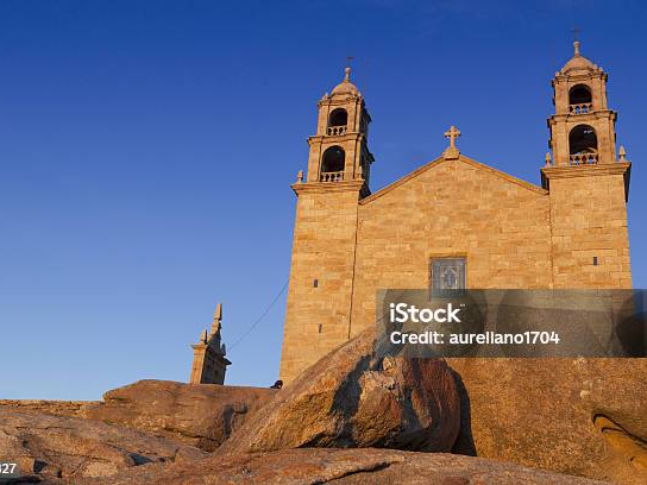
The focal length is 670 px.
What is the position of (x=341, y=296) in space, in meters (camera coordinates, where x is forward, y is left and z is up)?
(24.89, -0.68, -2.00)

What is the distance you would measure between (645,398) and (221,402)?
7299 millimetres

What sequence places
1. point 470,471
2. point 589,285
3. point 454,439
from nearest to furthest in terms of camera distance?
point 470,471 < point 454,439 < point 589,285

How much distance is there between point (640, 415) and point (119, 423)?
8688 millimetres

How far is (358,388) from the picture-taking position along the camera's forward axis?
794 centimetres

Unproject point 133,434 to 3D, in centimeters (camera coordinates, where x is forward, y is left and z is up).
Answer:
(1086, 308, -312)

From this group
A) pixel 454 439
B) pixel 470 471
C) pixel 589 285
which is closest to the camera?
pixel 470 471

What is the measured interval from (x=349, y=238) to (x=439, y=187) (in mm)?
4023

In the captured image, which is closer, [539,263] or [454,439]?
[454,439]

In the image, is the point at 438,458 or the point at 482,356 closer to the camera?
the point at 438,458

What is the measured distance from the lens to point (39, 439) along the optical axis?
32.0ft

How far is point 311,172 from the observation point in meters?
27.9

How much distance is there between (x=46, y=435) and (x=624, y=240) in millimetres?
19674

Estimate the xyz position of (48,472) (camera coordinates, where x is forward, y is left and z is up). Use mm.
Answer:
(8620, 3559, -2975)

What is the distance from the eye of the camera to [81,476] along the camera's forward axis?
8884 mm

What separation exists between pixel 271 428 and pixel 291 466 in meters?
1.02

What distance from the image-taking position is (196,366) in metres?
26.7

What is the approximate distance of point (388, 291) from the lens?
22547 mm

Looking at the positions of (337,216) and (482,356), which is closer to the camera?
(482,356)

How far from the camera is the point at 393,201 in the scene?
1033 inches

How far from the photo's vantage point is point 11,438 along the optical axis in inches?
369

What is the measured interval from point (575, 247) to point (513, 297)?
8.71m

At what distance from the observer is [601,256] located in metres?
23.1
